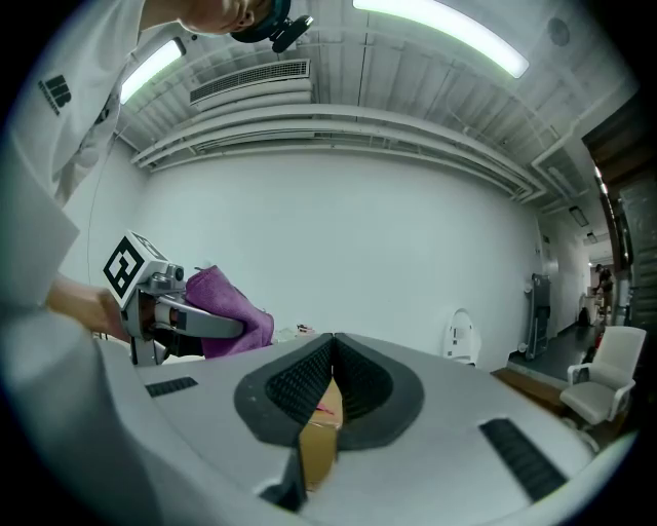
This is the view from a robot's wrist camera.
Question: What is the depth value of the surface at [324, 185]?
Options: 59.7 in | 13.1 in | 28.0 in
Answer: 59.7 in

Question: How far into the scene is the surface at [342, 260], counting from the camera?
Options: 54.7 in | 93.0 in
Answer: 54.7 in

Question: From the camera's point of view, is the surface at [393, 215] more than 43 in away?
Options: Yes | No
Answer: Yes

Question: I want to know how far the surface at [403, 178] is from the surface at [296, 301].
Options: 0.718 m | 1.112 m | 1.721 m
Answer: 1.721 m

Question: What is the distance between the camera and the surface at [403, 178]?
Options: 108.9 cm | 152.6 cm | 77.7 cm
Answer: 152.6 cm

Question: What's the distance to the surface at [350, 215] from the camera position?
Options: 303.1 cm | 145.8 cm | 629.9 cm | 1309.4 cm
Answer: 145.8 cm

